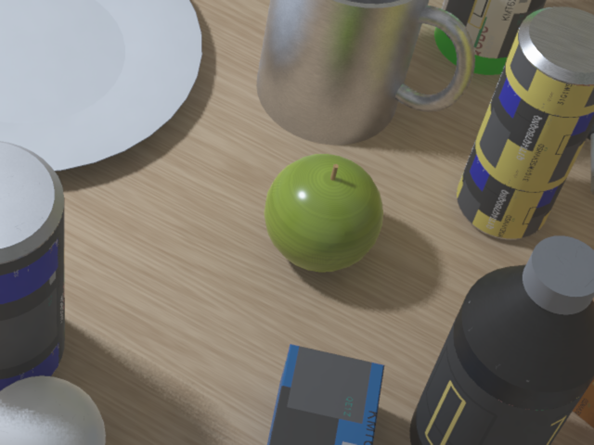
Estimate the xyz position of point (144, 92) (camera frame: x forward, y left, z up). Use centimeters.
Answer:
(72.4, 8.7, 7.4)

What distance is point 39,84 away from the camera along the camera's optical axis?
2.378 feet

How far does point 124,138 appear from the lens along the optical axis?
697 millimetres

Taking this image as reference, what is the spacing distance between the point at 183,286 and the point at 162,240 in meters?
0.031

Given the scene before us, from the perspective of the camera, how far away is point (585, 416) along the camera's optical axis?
2.110 feet

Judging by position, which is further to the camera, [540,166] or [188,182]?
[188,182]

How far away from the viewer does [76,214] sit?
26.73 inches

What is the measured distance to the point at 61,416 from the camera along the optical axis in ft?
1.789

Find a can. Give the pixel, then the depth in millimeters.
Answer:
[532, 125], 634 millimeters

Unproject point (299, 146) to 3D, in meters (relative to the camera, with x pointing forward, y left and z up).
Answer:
(0.730, -0.001, 0.043)

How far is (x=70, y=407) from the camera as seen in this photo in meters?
0.550

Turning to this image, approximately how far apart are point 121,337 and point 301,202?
11.3cm

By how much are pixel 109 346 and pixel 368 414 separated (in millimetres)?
138

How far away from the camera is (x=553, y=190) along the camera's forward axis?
2.225ft

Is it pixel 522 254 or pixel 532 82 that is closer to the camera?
pixel 532 82

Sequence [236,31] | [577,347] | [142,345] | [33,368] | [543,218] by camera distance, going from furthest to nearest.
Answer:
1. [236,31]
2. [543,218]
3. [142,345]
4. [33,368]
5. [577,347]

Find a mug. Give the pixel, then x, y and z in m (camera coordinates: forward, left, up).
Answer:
[350, 65], at (0.682, -0.029, 0.084)

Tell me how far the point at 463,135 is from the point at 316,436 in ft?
0.813

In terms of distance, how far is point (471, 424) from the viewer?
56.3 centimetres
